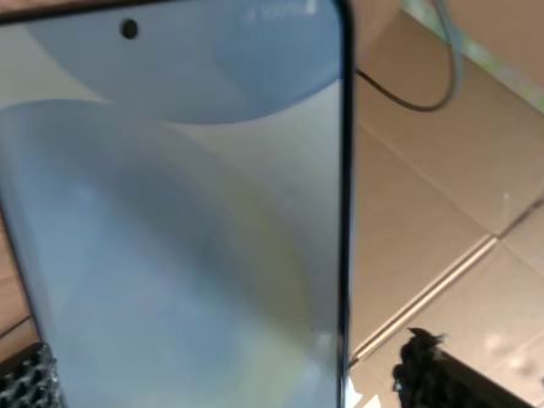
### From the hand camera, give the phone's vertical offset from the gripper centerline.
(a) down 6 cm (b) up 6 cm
(b)

